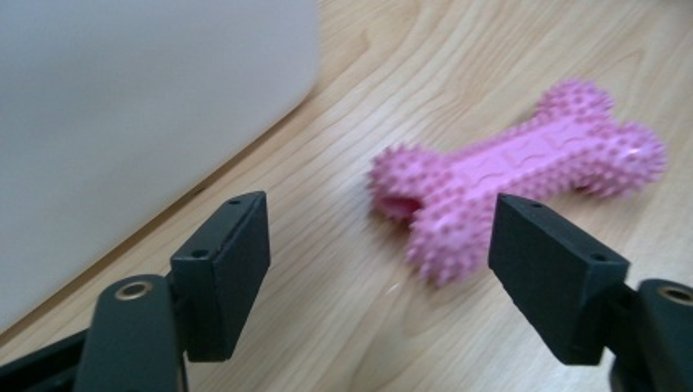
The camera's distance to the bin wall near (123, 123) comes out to one hundred six millimetres.
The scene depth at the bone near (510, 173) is one hundred thirty-four millimetres.
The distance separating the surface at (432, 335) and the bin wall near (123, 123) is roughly one hundred twenty-six millimetres.
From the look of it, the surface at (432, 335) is one hundred thirty-two millimetres from the camera.
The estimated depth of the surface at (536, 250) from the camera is eighty millimetres.
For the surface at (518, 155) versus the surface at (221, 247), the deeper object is the surface at (518, 155).
